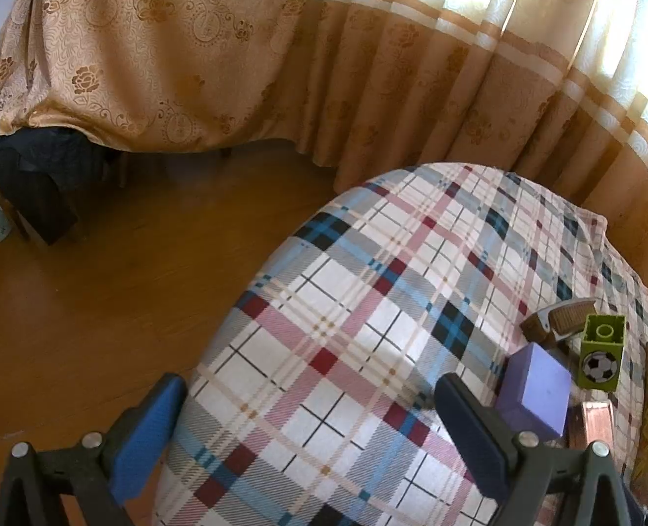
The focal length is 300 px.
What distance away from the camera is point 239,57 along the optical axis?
29.50 inches

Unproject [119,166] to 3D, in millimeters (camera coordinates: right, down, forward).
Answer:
(-684, -349, 815)

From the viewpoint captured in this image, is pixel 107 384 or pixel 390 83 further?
pixel 390 83

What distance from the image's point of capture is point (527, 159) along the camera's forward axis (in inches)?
19.20

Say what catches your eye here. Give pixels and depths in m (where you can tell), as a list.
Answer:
- wooden floor [73, 323]: 0.617 m
- green block [601, 357]
- purple block [537, 397]: 0.102 m

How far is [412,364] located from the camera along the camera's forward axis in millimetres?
115

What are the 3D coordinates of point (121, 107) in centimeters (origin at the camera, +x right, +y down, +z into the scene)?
(-51.7, -42.4, 57.7)

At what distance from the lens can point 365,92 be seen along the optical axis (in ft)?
2.496

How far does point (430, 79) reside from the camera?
0.590 m

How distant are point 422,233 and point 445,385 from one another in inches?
3.56

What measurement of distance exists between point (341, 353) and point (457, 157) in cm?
65.6

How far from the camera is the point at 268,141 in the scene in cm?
122.5

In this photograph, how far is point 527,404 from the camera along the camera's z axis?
0.099 meters

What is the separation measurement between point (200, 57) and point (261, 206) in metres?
0.546

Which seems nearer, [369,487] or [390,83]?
[369,487]

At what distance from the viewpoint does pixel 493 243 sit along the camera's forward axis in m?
0.179

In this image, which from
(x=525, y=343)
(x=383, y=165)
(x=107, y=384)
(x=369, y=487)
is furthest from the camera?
(x=383, y=165)

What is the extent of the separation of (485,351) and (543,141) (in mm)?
553
